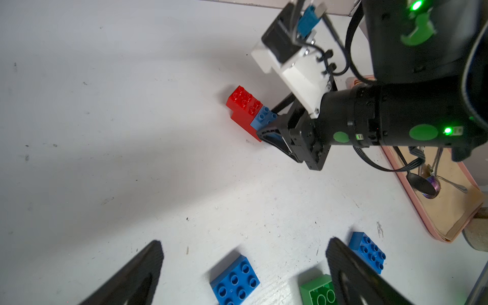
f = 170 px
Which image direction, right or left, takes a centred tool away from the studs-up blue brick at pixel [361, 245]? left
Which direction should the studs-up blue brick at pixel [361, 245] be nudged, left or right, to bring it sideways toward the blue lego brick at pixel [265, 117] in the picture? left
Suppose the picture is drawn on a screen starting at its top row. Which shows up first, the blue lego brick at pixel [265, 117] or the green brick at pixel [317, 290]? the blue lego brick
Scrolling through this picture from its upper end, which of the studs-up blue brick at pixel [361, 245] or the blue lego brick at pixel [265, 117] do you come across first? the blue lego brick
